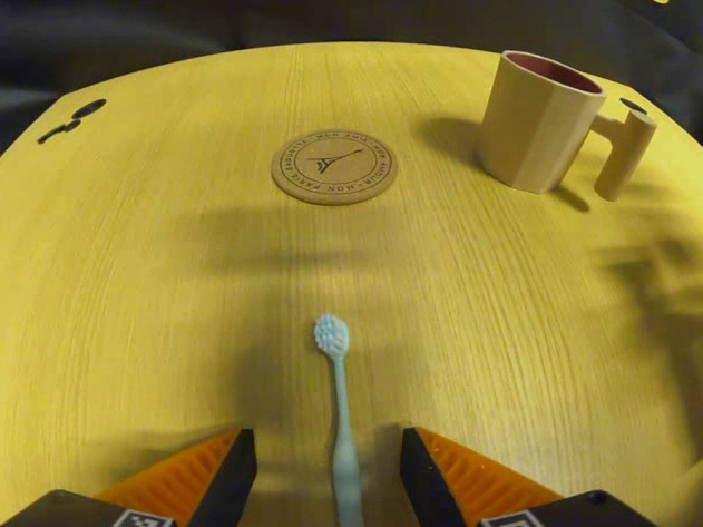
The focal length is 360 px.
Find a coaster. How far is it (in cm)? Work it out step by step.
Location: (333, 167)
Edge pixels: (272, 167), (396, 167)
Size in the image = 396 − 272 = 124 px
Real size ≈ 9.3 cm
Distance from the camera = focal length × real size / size in the image = 360 × 9.3 / 124 = 27.0 cm
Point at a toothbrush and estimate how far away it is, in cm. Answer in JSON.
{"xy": [344, 466], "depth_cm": 13.6}
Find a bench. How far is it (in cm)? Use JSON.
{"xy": [87, 299], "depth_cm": 19.5}
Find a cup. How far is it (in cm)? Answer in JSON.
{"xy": [539, 120], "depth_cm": 17.4}
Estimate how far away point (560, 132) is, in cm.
17.4
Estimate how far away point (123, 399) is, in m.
0.161
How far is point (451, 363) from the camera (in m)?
0.170
